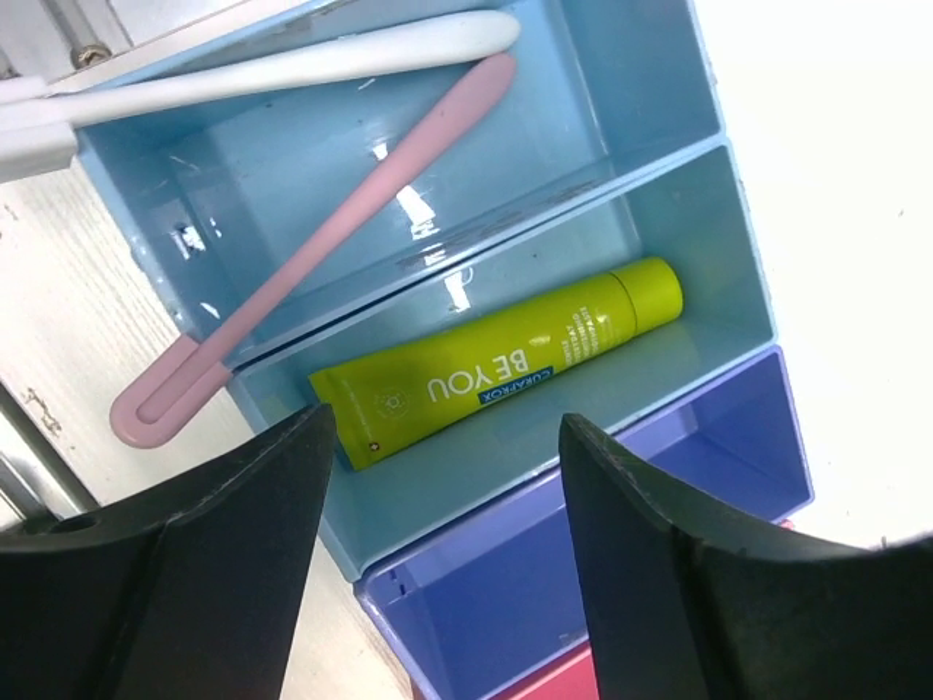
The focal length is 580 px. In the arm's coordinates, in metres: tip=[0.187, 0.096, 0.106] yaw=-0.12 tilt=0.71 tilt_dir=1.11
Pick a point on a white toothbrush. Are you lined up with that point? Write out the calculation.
White toothbrush: pixel (40, 120)
Going straight down, the gripper lands at: (397, 356)
Offset right in the image ≈ -0.086 m
Offset up in the image ≈ 0.072 m
Image right, in the arm's axes = (cos(yaw), sin(yaw)) = (cos(-0.12), sin(-0.12)) = (0.993, -0.120)
Image up, in the arm's axes = (-sin(yaw), cos(yaw)) = (0.120, 0.993)
Move = offset right × image right + offset up × image up = -0.086 × (0.993, -0.120) + 0.072 × (0.120, 0.993) = (-0.077, 0.082) m
Target = tip + move = (0.187, 0.096) + (-0.077, 0.082) = (0.110, 0.178) m
Distance to move = √((-0.077)² + 0.082²) = 0.112 m
Lined up (within 0.02 m)? 0.112 ≥ 0.02, so no
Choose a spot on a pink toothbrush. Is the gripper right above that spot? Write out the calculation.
Pink toothbrush: pixel (180, 382)
Going straight down, the gripper lands at: (397, 356)
Offset right in the image ≈ -0.063 m
Offset up in the image ≈ 0.014 m, ignoring height (the point only appears below the landing spot because of the viewpoint)
Image right, in the arm's axes = (cos(yaw), sin(yaw)) = (cos(-0.12), sin(-0.12)) = (0.993, -0.120)
Image up, in the arm's axes = (-sin(yaw), cos(yaw)) = (0.120, 0.993)
Move = offset right × image right + offset up × image up = -0.063 × (0.993, -0.120) + 0.014 × (0.120, 0.993) = (-0.061, 0.021) m
Target = tip + move = (0.187, 0.096) + (-0.061, 0.021) = (0.126, 0.117) m
Distance to move = √((-0.061)² + 0.021²) = 0.065 m
Lined up (within 0.02 m)? 0.065 ≥ 0.02, so no
